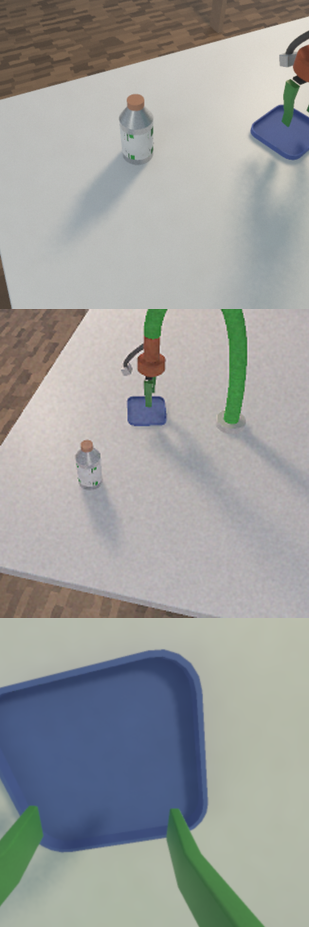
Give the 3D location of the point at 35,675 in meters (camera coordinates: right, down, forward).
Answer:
(-0.066, -0.054, 0.104)

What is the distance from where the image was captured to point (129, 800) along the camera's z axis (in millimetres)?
145

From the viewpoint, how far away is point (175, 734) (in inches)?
5.02

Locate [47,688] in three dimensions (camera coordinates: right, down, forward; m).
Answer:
(-0.060, -0.047, 0.105)

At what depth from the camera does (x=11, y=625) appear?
0.302ft

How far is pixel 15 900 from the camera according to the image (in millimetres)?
184

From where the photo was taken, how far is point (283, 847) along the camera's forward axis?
18.7 centimetres

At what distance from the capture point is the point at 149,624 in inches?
4.04

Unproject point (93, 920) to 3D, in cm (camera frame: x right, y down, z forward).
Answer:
(-6.4, 15.3, 20.9)

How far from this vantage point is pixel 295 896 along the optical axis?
0.218m

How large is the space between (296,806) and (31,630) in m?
0.203

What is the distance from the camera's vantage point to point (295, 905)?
22.5 centimetres

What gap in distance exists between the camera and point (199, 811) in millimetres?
149
